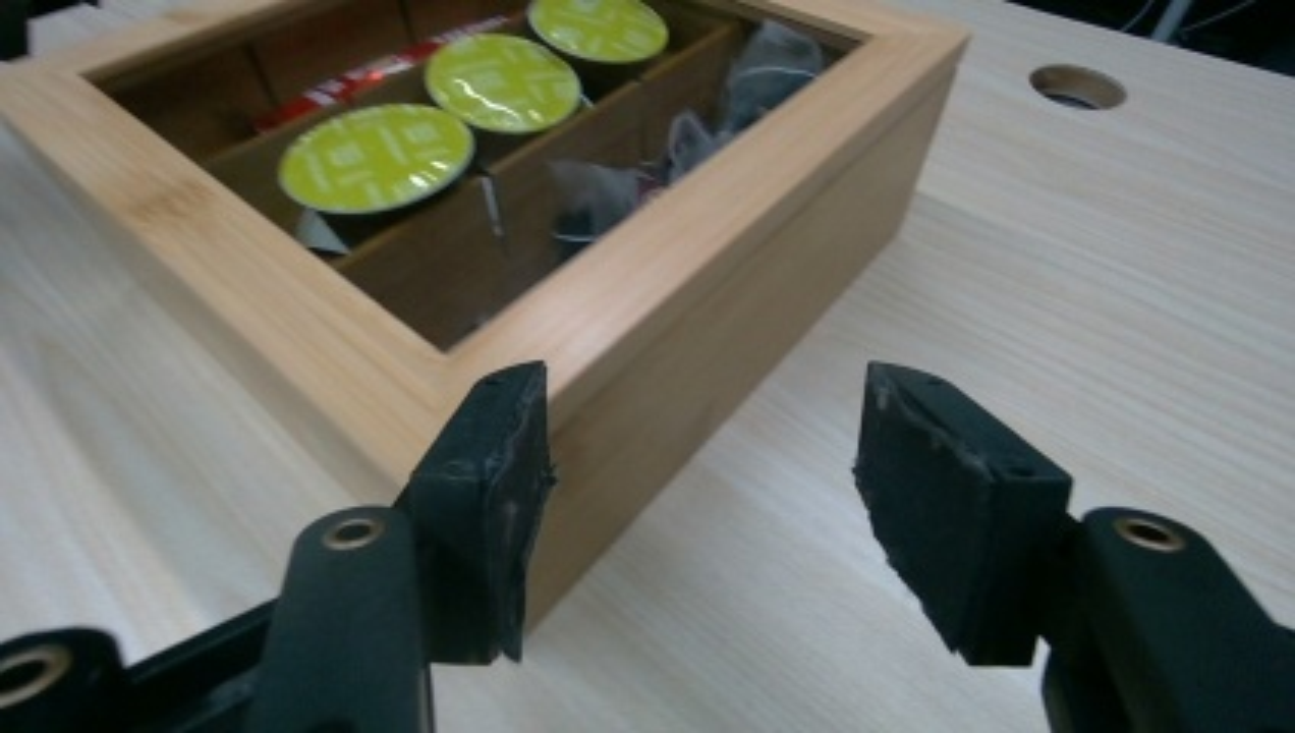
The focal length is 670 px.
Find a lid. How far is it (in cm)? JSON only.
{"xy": [374, 160], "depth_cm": 18.4}
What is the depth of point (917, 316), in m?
0.258
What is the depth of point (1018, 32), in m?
0.410
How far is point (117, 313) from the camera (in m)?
0.264
